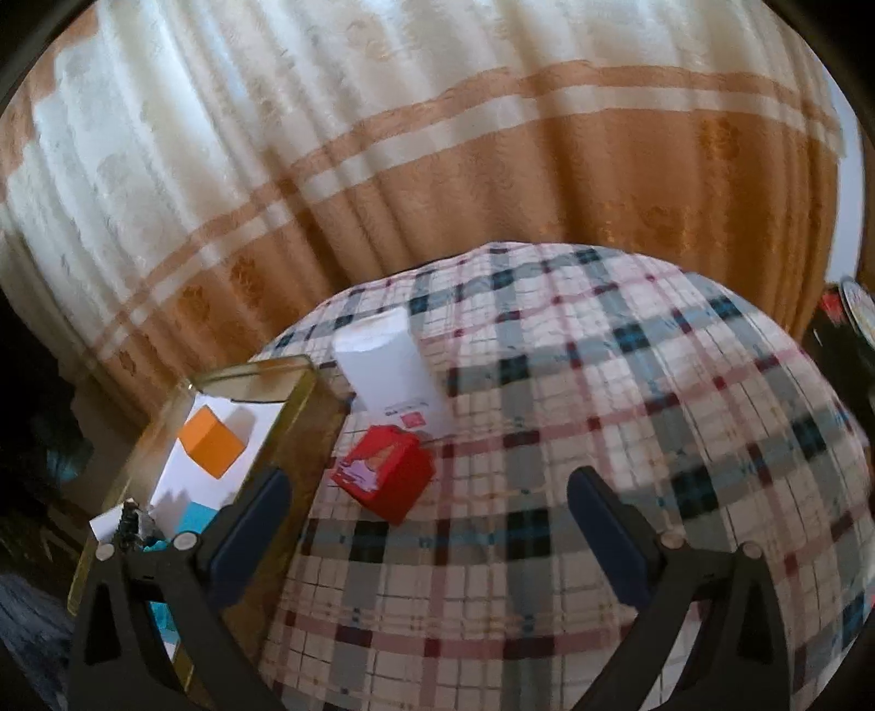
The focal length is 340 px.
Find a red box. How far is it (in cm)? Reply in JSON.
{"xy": [386, 473], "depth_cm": 15.2}
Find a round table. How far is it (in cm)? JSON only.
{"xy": [629, 383], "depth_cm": 16.7}
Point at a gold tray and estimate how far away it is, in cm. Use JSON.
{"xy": [296, 405], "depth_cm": 19.3}
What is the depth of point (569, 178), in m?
0.331
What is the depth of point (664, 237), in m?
0.387
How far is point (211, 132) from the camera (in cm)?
33.8
